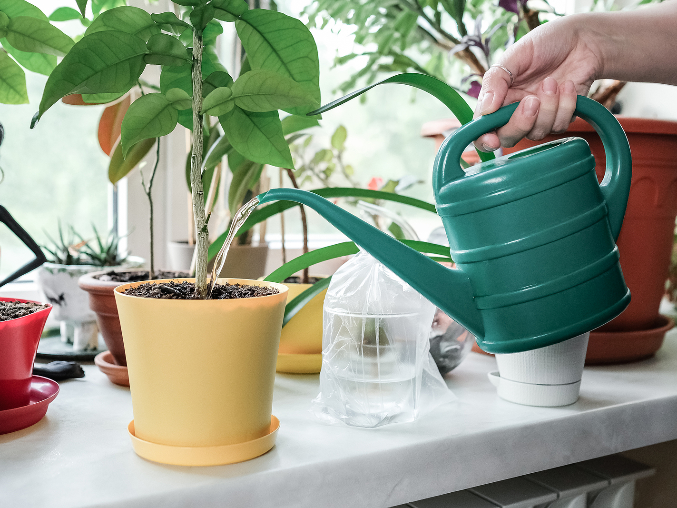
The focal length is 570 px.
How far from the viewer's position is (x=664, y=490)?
974mm

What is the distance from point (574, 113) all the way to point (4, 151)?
3.18ft

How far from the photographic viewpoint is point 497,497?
0.63 metres

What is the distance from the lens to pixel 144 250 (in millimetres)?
1095

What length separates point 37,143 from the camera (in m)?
1.04

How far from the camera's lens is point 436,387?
587 millimetres

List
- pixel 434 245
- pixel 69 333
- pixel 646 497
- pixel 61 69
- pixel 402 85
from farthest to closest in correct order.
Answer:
pixel 402 85 > pixel 646 497 > pixel 69 333 > pixel 434 245 > pixel 61 69

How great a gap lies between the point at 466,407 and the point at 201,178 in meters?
0.36

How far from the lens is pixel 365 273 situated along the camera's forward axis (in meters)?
0.58

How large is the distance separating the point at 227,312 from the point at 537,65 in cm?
43

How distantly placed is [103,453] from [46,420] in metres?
0.11

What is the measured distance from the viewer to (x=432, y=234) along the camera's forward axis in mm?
851

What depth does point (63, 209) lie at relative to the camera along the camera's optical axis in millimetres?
1091

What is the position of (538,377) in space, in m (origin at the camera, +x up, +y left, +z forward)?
(-0.13, -0.21, 0.59)

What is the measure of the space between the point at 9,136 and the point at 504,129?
921 millimetres

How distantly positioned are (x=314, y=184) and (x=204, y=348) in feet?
3.34

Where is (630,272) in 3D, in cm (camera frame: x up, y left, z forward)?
(-2, -38, 76)

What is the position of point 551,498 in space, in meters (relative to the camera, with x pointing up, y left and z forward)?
(-0.27, -0.24, 0.64)

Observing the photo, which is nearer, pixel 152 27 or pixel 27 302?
pixel 152 27

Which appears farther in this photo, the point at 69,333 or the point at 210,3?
the point at 69,333

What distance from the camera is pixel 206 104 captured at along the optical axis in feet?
1.41

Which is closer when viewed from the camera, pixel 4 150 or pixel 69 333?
pixel 69 333

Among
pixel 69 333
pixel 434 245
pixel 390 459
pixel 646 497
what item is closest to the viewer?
pixel 390 459
